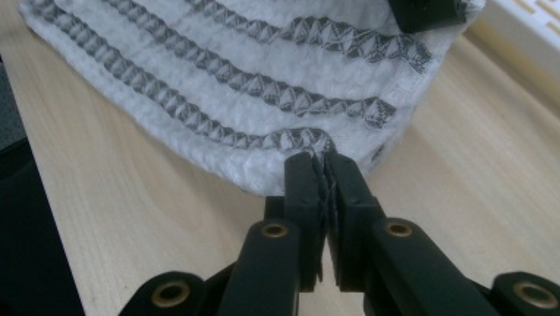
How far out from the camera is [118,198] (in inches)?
6.79

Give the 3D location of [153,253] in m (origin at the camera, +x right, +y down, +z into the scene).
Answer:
(-0.063, 0.048, 0.160)

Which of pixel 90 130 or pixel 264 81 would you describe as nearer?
pixel 264 81

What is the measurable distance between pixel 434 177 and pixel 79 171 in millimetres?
193

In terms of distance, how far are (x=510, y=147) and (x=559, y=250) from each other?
0.176 feet

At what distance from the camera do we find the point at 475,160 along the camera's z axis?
0.536ft

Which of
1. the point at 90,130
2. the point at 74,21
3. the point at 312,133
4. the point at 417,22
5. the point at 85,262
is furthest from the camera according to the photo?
the point at 74,21

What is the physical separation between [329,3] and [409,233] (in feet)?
0.36

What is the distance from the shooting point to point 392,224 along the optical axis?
2.71 inches

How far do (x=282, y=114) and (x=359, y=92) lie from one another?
40mm

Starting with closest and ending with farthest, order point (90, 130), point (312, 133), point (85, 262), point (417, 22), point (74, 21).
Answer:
point (417, 22) < point (312, 133) < point (85, 262) < point (90, 130) < point (74, 21)

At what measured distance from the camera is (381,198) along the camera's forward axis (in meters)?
0.16

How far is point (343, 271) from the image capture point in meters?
0.08

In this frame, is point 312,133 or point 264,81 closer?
point 312,133

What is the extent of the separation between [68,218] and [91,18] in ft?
0.46

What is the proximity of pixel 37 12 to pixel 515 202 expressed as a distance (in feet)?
1.06

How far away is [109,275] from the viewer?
158 millimetres

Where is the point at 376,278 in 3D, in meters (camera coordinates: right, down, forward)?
(0.021, 0.027, 0.070)

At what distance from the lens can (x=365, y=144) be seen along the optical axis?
0.11 m

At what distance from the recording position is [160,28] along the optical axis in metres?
0.20

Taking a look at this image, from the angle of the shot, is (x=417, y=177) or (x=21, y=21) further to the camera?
(x=21, y=21)

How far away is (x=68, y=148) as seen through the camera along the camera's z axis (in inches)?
7.33

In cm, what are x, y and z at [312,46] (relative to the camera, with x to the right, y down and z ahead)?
(1.5, -5.2, 14.6)
